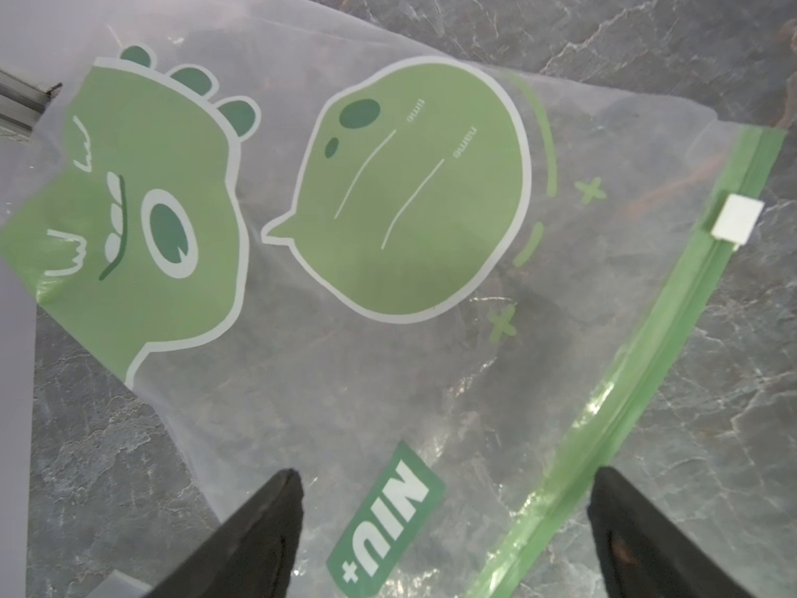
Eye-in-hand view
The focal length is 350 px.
[request] From this vantage point, how far off is the green-printed zip-top bag @ (313, 371) (centimetres)?
[reply] approximately 19.7 cm
[request] The green-printed zip-top bag @ (313, 371) is to the right of the end effector, true?
[reply] no
